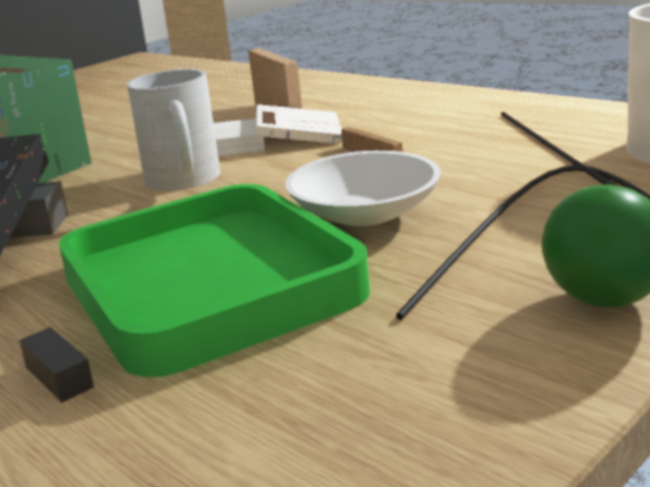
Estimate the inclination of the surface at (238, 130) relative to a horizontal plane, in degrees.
About 1 degree
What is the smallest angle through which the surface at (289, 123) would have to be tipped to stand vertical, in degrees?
About 78 degrees
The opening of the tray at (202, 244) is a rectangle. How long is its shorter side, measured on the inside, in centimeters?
About 14 cm
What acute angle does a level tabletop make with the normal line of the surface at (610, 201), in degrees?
About 70 degrees
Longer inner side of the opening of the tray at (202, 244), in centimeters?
About 16 cm
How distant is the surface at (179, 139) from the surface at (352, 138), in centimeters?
About 16 cm
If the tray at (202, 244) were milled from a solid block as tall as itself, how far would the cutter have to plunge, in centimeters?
About 2 cm
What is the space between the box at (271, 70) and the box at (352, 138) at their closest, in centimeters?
About 9 cm
